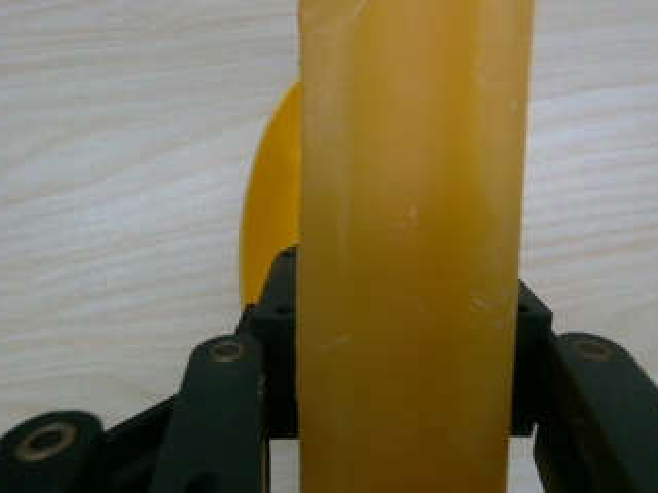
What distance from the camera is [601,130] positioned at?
0.654 ft

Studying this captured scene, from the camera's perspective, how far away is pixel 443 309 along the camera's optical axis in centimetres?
6.2

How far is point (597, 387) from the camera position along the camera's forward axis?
0.200ft

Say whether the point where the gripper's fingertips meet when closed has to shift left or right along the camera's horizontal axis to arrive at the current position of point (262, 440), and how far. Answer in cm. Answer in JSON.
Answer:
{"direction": "left", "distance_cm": 2.2}

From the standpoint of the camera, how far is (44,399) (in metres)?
0.192

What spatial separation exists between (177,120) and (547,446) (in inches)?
7.48

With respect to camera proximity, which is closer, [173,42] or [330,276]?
[330,276]

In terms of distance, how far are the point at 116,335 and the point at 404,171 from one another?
0.175m

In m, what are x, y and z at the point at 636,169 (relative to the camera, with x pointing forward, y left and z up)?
(0.197, -0.141, 0.035)

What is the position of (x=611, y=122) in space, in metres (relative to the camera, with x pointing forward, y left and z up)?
(0.200, -0.130, 0.057)

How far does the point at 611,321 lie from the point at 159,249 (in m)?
0.201

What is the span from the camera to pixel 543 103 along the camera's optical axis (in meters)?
0.201

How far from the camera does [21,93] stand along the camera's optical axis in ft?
0.673

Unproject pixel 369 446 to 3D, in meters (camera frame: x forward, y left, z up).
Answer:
(0.065, -0.006, -0.029)

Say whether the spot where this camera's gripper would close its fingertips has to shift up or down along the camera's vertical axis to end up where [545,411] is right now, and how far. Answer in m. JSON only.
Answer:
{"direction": "down", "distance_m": 0.020}

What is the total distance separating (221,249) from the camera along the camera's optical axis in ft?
0.646

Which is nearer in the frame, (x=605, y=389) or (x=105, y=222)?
(x=605, y=389)

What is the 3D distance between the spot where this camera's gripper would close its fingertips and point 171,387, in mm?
124

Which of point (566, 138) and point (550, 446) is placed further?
point (566, 138)

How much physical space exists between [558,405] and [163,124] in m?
0.191

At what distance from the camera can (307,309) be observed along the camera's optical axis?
0.066 m

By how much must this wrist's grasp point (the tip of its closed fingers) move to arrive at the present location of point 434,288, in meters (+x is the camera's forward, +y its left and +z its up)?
(-0.051, -0.001, 0.002)

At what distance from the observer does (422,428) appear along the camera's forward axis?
0.064 meters

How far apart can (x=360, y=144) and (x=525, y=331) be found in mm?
44

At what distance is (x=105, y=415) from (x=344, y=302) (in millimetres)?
172
